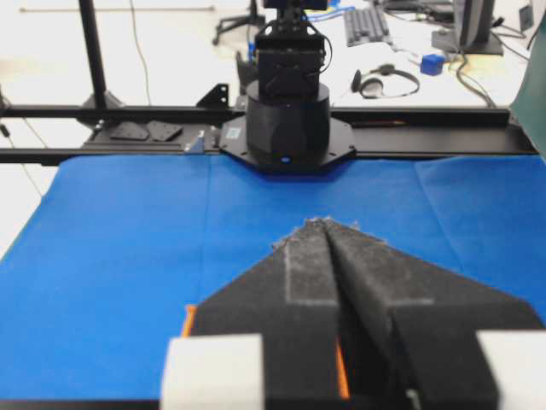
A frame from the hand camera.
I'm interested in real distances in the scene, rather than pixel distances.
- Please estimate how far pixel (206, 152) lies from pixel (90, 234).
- About 22.4 cm.
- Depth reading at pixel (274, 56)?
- Maybe 66.4 cm.
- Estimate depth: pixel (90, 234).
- About 64.6 cm from the camera.
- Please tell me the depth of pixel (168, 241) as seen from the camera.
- Looks like 63.9 cm.
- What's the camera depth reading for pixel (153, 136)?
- Close to 83.6 cm.
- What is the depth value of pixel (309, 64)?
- Around 66.9 cm.
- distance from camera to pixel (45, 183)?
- The camera is 78.6 cm from pixel (45, 183).
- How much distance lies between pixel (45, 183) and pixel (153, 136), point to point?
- Estimated: 16.8 cm.
